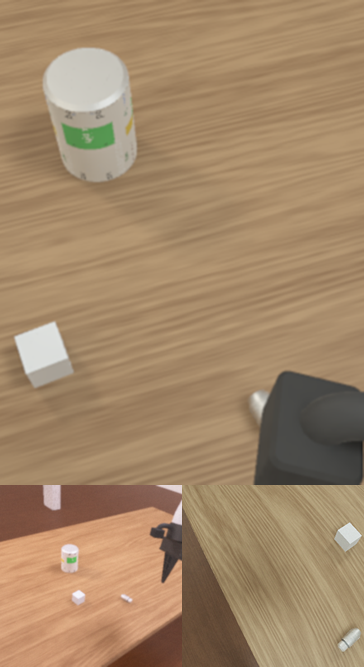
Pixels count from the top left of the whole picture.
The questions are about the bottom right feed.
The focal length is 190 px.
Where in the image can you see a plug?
(349,639)

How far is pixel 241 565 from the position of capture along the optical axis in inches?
14.29

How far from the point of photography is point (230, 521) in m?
0.40

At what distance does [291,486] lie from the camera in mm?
418

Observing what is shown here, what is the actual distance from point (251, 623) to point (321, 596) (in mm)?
135

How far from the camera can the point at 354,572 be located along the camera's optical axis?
1.123 ft

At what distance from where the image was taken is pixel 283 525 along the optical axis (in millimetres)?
384

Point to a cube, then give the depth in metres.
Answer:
(347, 536), 0.329 metres

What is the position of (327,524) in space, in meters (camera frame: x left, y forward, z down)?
(-0.114, 0.379, -0.111)

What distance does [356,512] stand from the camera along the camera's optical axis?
385mm

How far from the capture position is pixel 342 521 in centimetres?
37.9

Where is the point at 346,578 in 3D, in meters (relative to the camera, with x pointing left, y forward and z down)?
(-0.138, 0.340, 0.000)

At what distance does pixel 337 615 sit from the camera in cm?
32.0
